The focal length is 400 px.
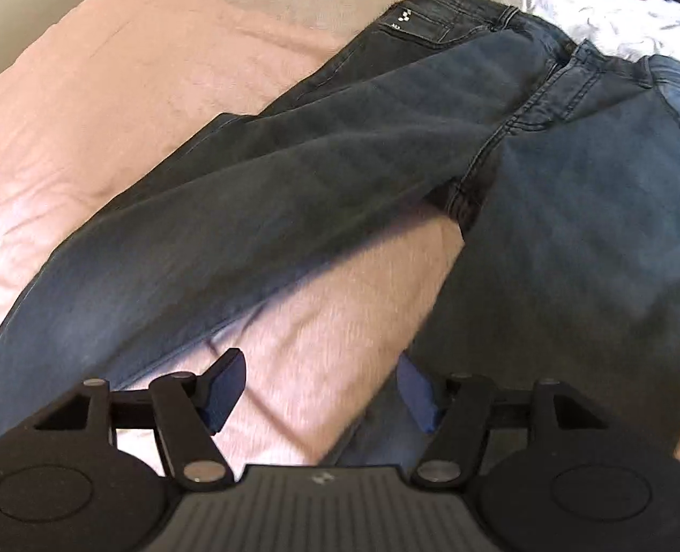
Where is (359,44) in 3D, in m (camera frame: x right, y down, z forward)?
(0.021, -0.228, 0.349)

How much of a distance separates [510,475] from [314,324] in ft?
0.70

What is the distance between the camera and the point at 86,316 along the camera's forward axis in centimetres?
31.1

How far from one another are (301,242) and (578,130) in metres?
0.22

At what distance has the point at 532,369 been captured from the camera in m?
0.21

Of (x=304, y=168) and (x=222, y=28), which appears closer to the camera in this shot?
(x=304, y=168)

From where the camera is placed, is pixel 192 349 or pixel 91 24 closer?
pixel 192 349

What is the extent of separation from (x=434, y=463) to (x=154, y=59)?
1.940 ft

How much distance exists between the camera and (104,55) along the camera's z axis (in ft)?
1.71

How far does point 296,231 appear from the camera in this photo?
0.906 ft

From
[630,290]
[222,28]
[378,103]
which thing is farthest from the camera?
[222,28]

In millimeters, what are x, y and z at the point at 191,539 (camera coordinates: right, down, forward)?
(-21, 38, 45)

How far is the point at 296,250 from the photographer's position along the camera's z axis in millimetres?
273

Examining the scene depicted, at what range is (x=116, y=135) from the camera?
410 millimetres

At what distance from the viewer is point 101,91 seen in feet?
1.53

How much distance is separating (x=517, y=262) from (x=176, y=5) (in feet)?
2.20

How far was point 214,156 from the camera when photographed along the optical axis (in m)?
0.32
